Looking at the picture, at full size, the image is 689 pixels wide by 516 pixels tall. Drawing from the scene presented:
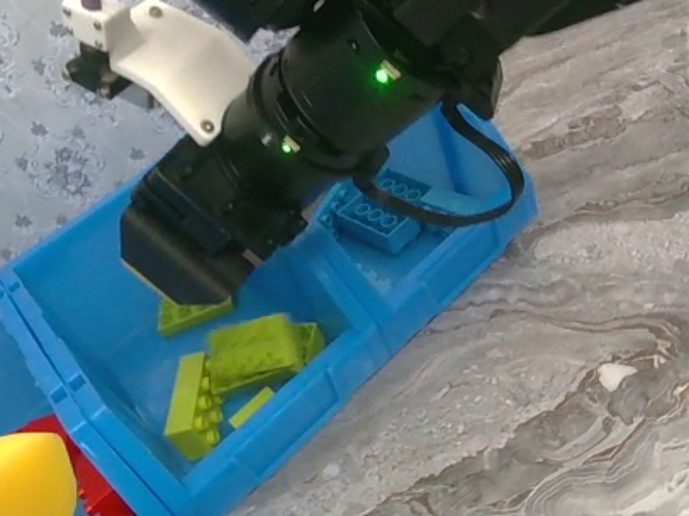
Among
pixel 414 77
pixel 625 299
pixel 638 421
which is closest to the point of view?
pixel 414 77

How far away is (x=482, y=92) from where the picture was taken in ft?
0.802

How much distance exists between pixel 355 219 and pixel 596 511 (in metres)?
0.292

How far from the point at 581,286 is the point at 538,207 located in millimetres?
91

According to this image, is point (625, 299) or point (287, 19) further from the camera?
point (625, 299)

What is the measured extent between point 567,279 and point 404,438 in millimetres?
158

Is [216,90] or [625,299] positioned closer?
[216,90]

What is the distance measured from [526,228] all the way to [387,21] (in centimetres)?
31.3

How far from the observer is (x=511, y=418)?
39.4cm

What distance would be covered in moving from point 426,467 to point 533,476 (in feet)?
0.203

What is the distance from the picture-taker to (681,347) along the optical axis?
0.385 meters

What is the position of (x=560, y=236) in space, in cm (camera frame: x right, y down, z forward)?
(16.1, -1.6, 48.5)

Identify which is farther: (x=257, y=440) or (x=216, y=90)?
(x=257, y=440)

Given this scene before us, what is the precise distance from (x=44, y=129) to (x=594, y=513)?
52.5 centimetres

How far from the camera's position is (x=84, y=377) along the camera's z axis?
0.377 metres

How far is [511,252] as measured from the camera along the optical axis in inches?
19.32

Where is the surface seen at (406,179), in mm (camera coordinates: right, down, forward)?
(53, -66, 554)

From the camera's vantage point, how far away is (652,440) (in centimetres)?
35.3

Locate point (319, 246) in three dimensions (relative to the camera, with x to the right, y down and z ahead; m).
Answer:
(-0.014, -0.007, 0.400)

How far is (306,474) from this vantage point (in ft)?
1.367

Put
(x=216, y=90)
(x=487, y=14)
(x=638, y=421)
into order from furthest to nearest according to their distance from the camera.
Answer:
(x=638, y=421) → (x=216, y=90) → (x=487, y=14)

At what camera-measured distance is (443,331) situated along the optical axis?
45.9 cm

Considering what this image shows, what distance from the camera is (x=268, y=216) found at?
0.301m
